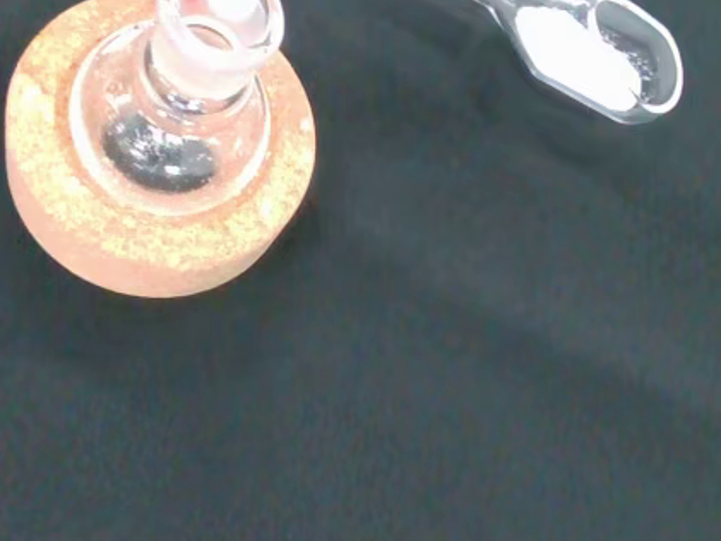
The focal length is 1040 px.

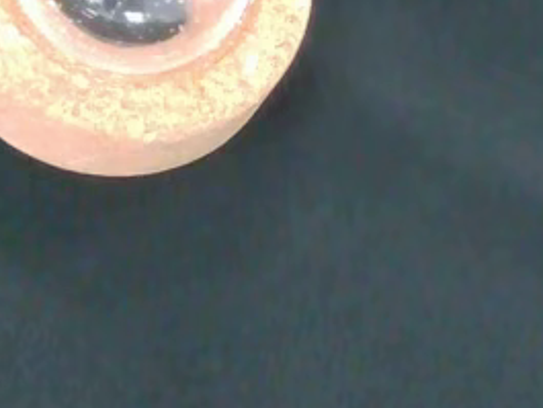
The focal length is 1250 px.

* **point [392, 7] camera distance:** 12.1 in.
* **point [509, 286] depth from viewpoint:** 11.8 in.
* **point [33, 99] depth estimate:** 9.9 in.
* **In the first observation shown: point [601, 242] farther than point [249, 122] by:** 3.1 in.
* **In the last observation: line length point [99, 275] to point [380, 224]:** 2.6 in.
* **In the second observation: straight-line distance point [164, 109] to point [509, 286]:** 3.8 in.
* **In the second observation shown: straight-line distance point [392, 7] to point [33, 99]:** 3.9 in.
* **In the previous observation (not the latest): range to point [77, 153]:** 10.4 in.
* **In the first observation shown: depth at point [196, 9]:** 8.7 in.
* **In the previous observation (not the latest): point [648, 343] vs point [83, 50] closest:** Point [83, 50].
